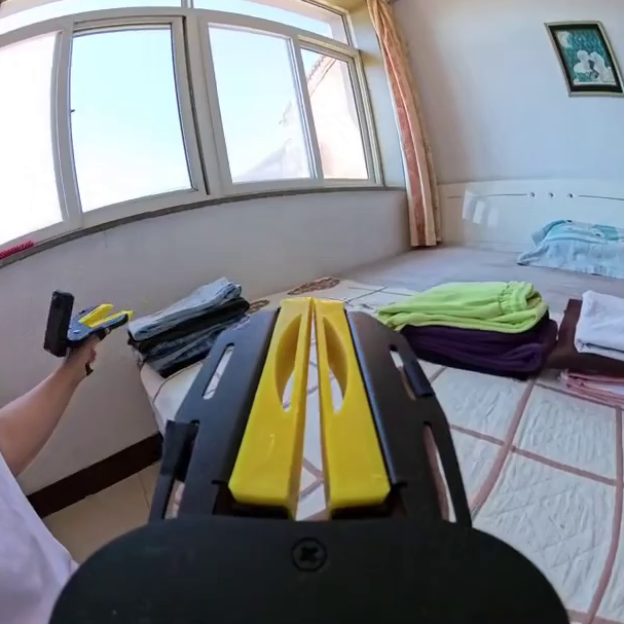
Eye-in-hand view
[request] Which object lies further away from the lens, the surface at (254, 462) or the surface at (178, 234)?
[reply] surface at (178, 234)
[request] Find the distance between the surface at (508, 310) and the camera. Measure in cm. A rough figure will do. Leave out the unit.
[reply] 51
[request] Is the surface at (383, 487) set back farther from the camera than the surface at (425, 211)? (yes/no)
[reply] No.
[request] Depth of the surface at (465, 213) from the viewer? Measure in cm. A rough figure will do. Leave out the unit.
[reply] 205
